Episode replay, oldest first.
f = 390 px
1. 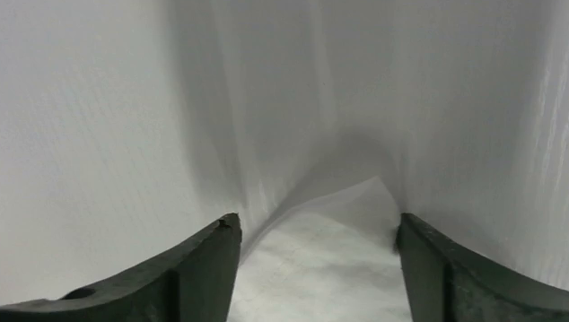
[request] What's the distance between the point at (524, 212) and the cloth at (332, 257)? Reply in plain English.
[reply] Close to 8 cm.
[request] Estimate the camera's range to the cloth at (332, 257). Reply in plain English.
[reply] Around 17 cm.
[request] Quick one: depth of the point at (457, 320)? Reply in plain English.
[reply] It's 8 cm away.
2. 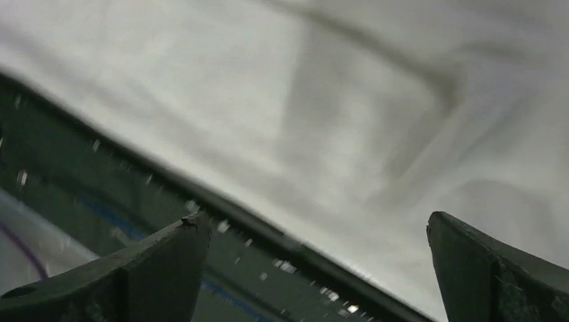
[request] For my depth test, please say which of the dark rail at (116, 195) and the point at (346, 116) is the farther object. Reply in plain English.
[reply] It's the dark rail at (116, 195).
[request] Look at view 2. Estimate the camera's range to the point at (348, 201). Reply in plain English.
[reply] Roughly 21 cm.
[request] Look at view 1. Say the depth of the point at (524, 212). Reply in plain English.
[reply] The camera is 15 cm from the point at (524, 212).
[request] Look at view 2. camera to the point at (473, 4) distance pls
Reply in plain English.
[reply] The depth is 14 cm.
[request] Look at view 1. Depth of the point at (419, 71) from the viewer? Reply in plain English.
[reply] Maybe 13 cm.
